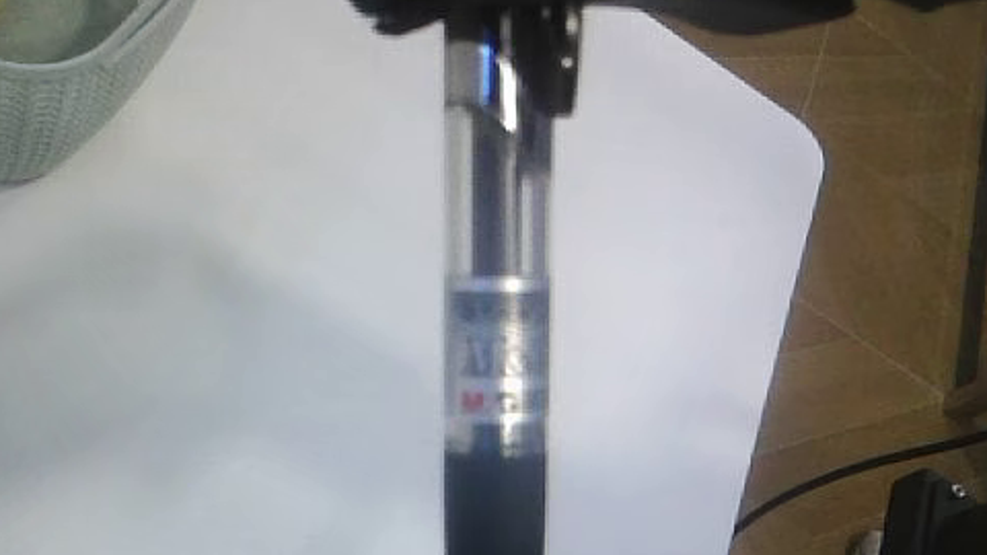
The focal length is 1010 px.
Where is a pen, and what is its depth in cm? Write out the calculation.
Location: (494, 541)
Endpoints: (445, 463), (545, 463)
Apparent size = 545 - 445 = 100 px
True size ≈ 1.0 cm
Distance from the camera = focal length * true size / apparent size = 1010 * 1.0 / 100 = 10.1 cm
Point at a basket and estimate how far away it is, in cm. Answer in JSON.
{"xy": [19, 101], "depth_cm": 35.8}
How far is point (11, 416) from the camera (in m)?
0.378
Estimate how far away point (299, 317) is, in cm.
44.8
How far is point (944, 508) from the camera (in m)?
0.542
